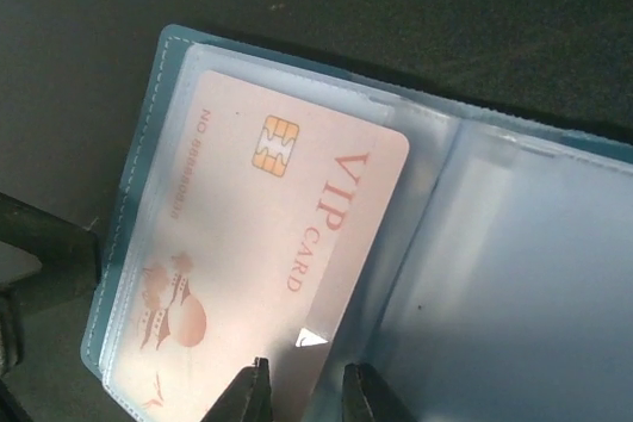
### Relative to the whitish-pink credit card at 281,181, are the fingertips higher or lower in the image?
lower

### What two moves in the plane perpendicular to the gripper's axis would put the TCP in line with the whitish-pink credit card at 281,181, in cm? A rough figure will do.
left: 1 / up: 4

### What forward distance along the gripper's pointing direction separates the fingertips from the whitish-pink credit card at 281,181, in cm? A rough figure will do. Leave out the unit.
2

